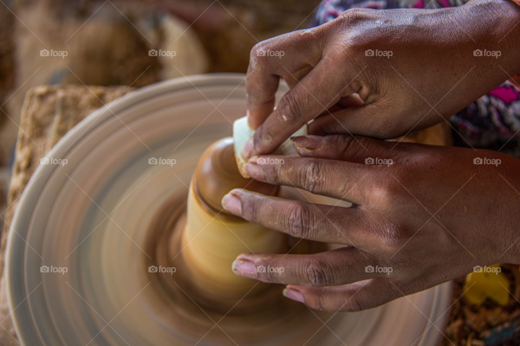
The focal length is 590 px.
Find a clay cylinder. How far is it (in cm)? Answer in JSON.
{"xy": [222, 228], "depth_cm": 32.5}
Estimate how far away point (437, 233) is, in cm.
29.2
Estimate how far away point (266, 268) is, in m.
0.307
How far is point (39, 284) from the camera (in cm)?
33.7
